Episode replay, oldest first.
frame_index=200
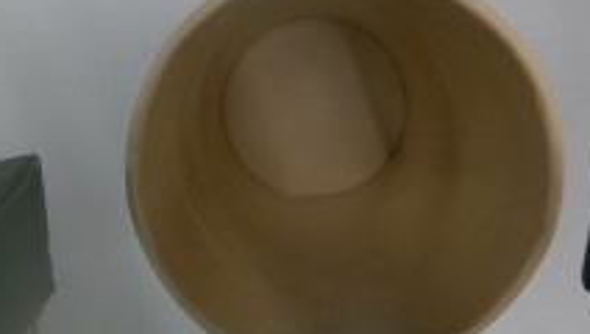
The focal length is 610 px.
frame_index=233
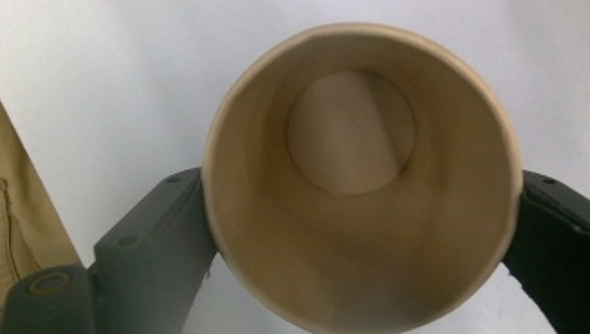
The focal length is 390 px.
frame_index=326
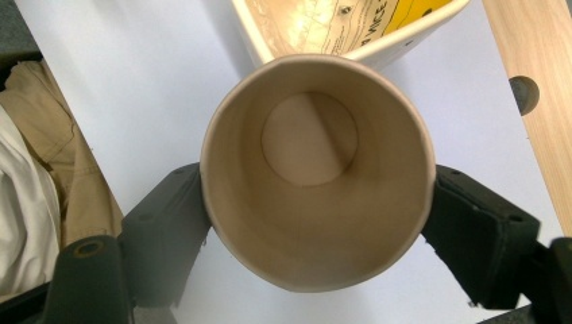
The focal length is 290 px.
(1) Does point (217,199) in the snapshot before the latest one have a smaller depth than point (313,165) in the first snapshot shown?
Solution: Yes.
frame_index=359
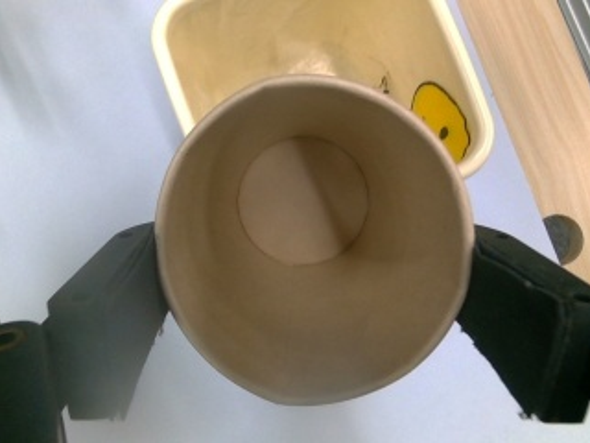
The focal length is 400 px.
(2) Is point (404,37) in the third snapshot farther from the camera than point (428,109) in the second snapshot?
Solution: Yes.
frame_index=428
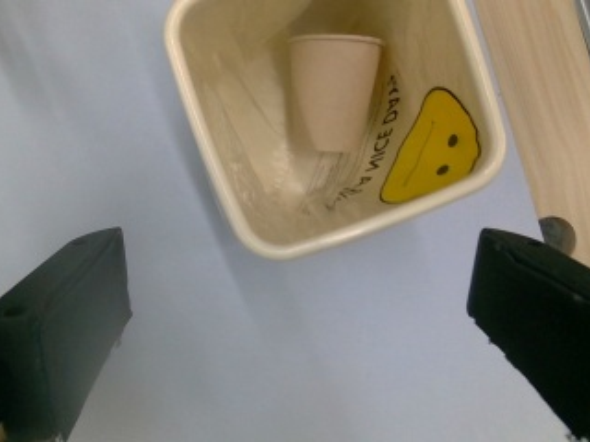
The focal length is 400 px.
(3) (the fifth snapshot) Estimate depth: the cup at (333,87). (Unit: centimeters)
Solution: 30.5 centimetres.
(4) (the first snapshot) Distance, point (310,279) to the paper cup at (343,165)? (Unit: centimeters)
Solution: 5.2 centimetres.
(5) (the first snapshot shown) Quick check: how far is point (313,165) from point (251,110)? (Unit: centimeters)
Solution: 2.5 centimetres.
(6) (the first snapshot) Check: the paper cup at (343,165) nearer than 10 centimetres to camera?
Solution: No.
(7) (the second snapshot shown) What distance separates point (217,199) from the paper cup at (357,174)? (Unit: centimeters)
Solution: 9.3 centimetres.
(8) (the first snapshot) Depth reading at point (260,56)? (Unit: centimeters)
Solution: 17.4 centimetres.
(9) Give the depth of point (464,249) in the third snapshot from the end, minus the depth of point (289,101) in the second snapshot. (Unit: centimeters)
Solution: -7.6 centimetres.
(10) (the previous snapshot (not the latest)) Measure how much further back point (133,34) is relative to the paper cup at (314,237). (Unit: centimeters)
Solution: 18.7 centimetres.
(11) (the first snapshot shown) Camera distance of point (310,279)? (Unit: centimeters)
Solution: 13.9 centimetres.
